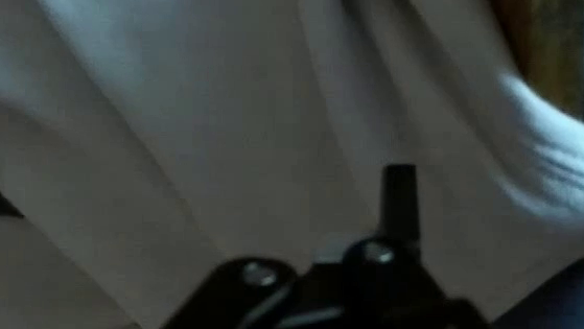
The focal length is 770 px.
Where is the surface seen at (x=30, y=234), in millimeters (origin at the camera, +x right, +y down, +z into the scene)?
(-166, 44, 528)

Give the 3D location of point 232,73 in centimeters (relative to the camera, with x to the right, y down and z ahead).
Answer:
(-2.2, -3.5, 29.9)

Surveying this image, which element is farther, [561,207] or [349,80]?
[349,80]

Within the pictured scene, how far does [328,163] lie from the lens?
0.27 meters

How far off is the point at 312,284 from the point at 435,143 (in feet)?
0.27

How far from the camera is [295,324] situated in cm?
11.7

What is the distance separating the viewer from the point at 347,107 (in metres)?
0.22

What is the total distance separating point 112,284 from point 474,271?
25.3 cm

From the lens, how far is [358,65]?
0.722 feet

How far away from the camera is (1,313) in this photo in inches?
20.89

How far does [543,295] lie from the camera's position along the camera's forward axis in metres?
0.19

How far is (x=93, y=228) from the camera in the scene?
0.41m

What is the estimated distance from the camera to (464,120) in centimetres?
18.5

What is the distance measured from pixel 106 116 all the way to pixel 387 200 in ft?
0.83

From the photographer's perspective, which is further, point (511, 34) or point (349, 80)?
point (349, 80)

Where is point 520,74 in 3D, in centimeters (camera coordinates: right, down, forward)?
(5.1, -2.0, 16.4)

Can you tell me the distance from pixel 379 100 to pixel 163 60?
129 mm

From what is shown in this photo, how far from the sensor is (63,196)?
1.386 ft

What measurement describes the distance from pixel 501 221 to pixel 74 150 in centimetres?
27.8

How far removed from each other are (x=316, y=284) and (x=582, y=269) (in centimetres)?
8.4
